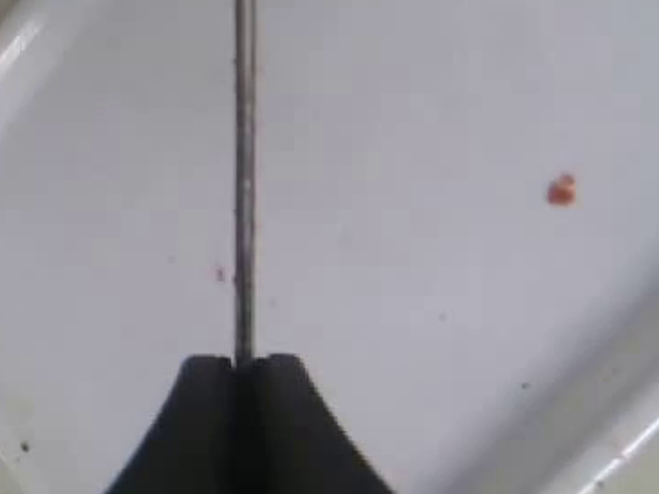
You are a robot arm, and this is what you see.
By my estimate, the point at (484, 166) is 20 cm from the camera.
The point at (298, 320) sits 22 cm from the camera.
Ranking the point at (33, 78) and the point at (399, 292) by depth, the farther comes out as the point at (33, 78).
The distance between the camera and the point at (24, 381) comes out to 25 cm.
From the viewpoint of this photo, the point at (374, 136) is 22 cm away.
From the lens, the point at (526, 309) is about 20 cm away.
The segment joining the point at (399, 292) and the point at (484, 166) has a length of 3 cm.
